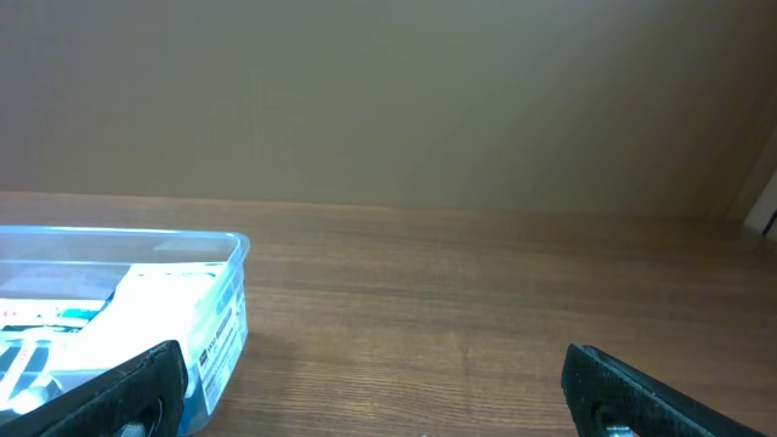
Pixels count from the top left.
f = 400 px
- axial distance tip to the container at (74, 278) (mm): 207
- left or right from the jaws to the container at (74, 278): left
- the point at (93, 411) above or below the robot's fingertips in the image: below
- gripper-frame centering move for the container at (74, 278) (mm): left: 266, then down: 115
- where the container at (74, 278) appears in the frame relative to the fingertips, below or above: above
